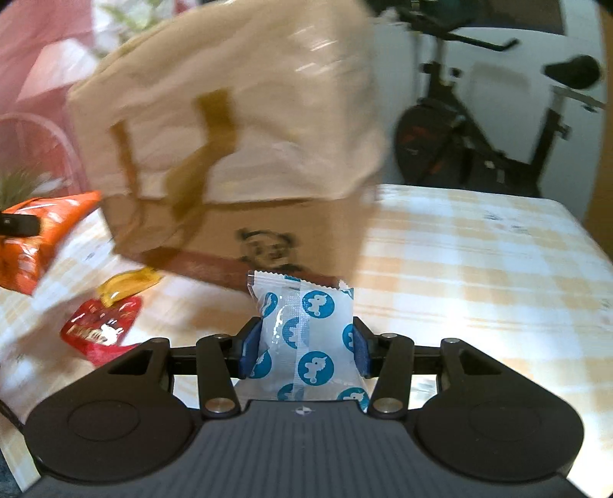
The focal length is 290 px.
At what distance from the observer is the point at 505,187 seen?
852mm

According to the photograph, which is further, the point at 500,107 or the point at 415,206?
the point at 500,107

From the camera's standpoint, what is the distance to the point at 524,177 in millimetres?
779

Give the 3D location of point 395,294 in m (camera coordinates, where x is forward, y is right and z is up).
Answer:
(0.216, 0.070, -0.030)

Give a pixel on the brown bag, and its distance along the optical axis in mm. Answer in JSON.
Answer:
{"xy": [238, 126], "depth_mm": 150}

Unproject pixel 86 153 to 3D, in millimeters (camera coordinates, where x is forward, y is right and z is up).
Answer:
(221, -230, 109)

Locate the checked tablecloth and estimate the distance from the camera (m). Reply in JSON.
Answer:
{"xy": [479, 261], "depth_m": 0.238}

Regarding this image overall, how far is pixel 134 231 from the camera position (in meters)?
0.26

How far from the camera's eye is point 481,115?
1056 mm

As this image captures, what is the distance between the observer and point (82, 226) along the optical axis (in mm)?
438

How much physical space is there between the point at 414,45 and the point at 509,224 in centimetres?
150.8

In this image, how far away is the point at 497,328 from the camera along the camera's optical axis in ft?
0.56

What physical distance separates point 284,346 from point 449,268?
18.2 centimetres

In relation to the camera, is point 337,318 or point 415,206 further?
point 415,206

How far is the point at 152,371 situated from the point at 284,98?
0.442 feet

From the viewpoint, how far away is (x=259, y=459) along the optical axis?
0.04 m

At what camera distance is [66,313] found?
23.0cm

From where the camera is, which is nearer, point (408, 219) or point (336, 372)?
point (336, 372)

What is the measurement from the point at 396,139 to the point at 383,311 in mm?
1390
